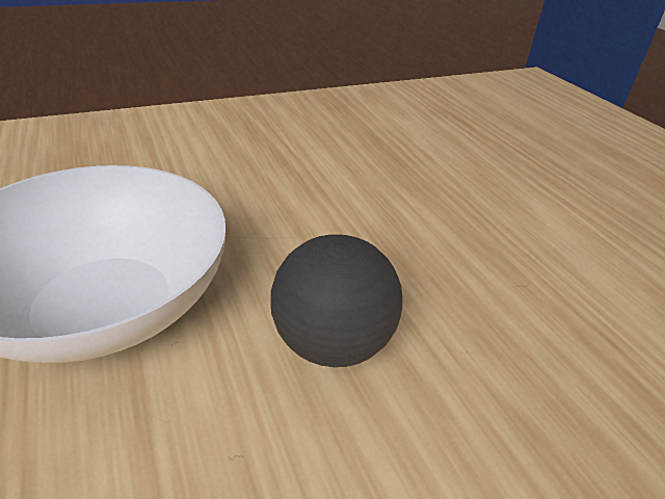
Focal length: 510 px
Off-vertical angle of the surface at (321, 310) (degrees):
34
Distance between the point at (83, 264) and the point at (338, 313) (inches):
7.1
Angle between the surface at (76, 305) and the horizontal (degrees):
0
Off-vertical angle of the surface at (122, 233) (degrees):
49
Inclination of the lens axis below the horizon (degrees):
38
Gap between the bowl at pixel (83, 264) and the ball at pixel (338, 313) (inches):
1.2
